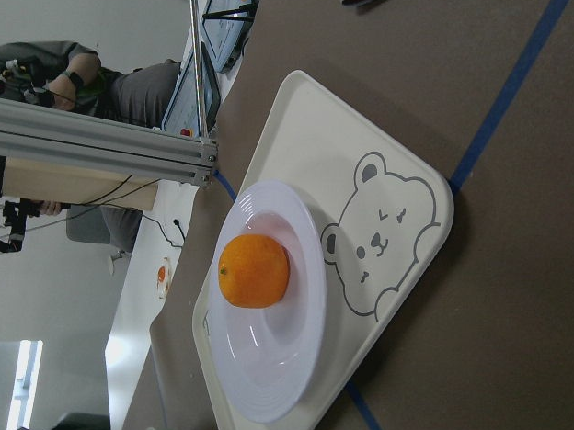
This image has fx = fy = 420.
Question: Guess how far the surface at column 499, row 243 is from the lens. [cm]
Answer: Around 24.1 centimeters

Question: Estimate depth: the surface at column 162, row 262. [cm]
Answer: Around 112.6 centimeters

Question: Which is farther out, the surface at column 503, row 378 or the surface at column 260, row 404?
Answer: The surface at column 260, row 404

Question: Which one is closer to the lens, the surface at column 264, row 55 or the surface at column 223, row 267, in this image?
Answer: The surface at column 223, row 267

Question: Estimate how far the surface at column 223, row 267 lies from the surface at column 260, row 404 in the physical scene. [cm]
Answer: Around 13.2 centimeters

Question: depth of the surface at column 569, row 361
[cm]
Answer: Around 20.4 centimeters

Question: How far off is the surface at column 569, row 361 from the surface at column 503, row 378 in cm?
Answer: Around 3.7 centimeters

